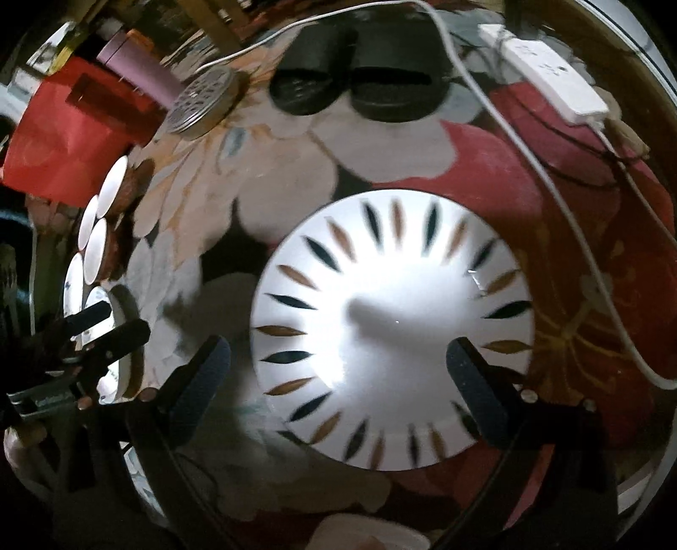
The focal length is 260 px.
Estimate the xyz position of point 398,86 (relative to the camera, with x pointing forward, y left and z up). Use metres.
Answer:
(0.214, -0.066, 0.189)

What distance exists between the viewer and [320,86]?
22.6cm

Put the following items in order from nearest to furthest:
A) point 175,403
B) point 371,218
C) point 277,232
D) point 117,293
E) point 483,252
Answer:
point 175,403 < point 483,252 < point 371,218 < point 277,232 < point 117,293

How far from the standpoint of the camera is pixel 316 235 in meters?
0.194

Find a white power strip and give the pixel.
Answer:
(546, 76)

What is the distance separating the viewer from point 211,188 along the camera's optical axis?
273 millimetres

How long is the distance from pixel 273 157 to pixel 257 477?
0.334m

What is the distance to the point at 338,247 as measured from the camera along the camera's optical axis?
19.9 centimetres

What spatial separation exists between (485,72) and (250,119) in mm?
294

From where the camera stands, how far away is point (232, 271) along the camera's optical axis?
9.46 inches

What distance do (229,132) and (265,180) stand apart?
0.115 meters

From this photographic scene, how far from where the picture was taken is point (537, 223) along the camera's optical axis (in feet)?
0.535

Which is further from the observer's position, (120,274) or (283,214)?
(120,274)

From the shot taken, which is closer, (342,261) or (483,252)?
(483,252)

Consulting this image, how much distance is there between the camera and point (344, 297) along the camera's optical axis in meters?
0.197

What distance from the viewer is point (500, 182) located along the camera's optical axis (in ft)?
0.585

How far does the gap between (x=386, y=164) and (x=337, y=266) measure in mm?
100

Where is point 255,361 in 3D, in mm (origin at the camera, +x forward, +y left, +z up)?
(180, 59, -69)
